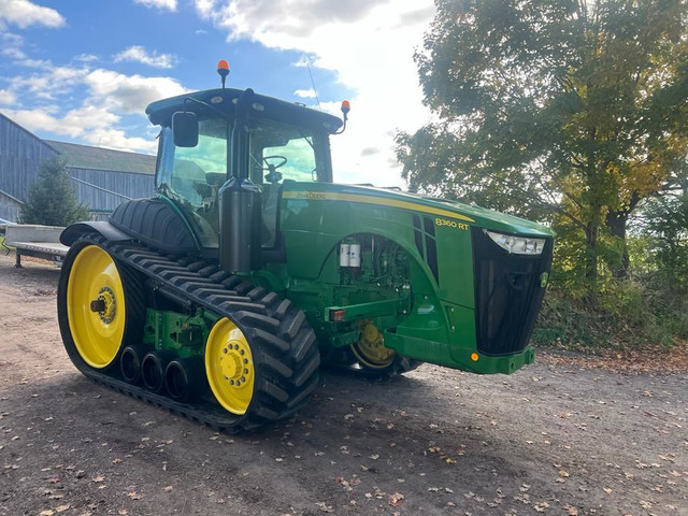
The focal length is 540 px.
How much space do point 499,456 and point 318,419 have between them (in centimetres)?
150

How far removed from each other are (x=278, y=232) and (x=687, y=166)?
7643mm

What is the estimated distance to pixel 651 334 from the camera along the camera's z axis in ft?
30.1

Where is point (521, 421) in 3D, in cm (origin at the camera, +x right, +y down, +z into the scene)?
(160, 147, 489)

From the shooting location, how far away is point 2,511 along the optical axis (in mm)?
3074

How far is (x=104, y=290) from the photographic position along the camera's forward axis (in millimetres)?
5590

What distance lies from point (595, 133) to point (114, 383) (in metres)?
8.36

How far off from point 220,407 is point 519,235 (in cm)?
277

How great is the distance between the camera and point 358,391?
5477mm

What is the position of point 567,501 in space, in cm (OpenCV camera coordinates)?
(140, 153, 343)

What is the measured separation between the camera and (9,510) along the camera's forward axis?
3.09 m

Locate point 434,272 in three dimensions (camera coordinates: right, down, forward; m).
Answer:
(0.70, 0.11, 4.17)

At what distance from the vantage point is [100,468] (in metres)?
3.62

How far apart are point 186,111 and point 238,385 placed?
2381 mm

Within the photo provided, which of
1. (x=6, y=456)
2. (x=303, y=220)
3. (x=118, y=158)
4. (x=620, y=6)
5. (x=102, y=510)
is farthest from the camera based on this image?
(x=118, y=158)

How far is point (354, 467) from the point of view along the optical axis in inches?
149

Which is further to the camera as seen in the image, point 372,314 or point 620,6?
point 620,6

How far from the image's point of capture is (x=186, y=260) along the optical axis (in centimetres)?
511

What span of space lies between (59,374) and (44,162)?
1768cm

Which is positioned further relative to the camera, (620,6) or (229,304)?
(620,6)

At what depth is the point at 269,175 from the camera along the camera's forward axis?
5098mm

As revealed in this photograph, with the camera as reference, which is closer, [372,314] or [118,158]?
[372,314]

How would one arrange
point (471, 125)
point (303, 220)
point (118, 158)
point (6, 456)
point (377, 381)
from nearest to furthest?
point (6, 456), point (303, 220), point (377, 381), point (471, 125), point (118, 158)
